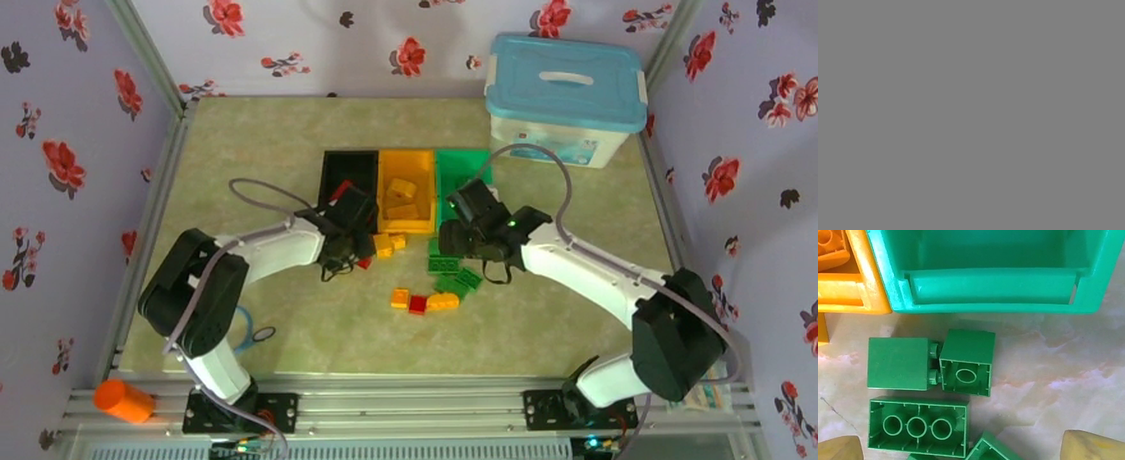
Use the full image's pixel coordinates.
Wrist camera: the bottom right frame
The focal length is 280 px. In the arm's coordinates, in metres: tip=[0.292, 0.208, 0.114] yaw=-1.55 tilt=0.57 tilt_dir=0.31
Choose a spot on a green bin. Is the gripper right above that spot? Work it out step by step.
Green bin: at (990, 286)
Spot straight below the gripper: (988, 405)
Offset right in the picture ≈ 0.007 m
Offset up in the picture ≈ 0.071 m
Picture right, in the arm's axes = (cos(yaw), sin(yaw)) = (cos(-1.55), sin(-1.55)) = (0.021, -1.000)
Picture up, in the arm's axes = (-sin(yaw), cos(yaw)) = (1.000, 0.021)
Move = offset right · picture right + offset up · picture up = 0.007 · (0.021, -1.000) + 0.071 · (1.000, 0.021) = (0.071, -0.006) m
Target = tip + move = (0.292, 0.208) + (0.071, -0.006) = (0.363, 0.202) m
Length of the move = √(0.071² + (-0.006)²) = 0.071 m
Lined up (within 0.02 m)? 0.071 ≥ 0.02, so no
